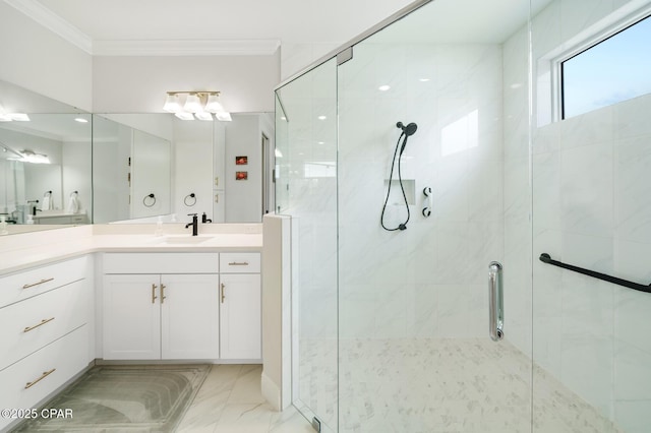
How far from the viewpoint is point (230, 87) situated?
269 centimetres

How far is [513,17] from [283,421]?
2.13 metres

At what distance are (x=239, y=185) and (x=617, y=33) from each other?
7.91ft

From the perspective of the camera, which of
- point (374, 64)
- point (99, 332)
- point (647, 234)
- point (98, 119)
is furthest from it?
point (98, 119)

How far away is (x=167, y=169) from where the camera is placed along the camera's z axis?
266 cm

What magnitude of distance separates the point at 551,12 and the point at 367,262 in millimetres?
1196

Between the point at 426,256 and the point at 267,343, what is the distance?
1.13 m

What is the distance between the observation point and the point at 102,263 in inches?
84.0

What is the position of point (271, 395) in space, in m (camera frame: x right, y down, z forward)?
(-0.32, 1.05, 1.81)

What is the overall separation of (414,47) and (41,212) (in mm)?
2676

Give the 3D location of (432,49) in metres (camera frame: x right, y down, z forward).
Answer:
(0.45, -0.70, 1.29)

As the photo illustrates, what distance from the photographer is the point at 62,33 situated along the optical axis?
2375mm

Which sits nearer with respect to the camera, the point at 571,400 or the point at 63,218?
the point at 571,400

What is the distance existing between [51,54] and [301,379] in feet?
9.65

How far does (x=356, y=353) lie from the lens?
4.97ft

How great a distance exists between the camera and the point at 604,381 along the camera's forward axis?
1060 mm

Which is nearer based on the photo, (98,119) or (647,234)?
(647,234)

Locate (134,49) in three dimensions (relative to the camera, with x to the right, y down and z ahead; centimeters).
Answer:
(-163, -143, 263)

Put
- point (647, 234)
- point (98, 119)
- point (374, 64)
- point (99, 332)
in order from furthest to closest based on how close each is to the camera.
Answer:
point (98, 119) > point (99, 332) > point (374, 64) > point (647, 234)

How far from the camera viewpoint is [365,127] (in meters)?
1.52

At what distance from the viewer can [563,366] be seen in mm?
1100

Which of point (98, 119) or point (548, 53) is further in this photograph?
point (98, 119)

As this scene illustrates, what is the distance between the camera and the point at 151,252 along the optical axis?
7.04 ft
